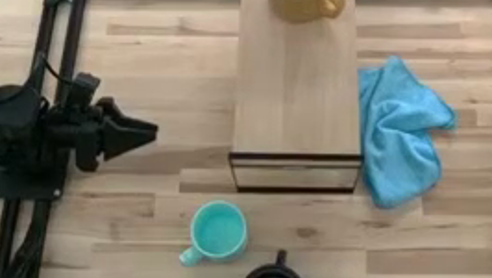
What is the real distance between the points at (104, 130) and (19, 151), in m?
0.19
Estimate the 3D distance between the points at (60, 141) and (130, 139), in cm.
9.9
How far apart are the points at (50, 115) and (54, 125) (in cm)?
1.4
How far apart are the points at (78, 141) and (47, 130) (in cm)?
8.5
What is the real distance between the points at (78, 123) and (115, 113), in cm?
7.0
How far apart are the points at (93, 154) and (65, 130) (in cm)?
8.2
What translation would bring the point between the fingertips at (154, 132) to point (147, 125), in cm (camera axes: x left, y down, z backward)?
1.4, -1.0, -1.4
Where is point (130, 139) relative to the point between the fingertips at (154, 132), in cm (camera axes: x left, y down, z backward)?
2.7, 0.8, 3.6
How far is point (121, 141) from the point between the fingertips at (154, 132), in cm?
5.6
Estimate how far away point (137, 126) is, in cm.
90.2
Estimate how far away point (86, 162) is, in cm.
78.6
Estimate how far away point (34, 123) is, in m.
0.80
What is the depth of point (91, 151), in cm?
78.4
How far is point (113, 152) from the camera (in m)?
0.84
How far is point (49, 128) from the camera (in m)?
0.83
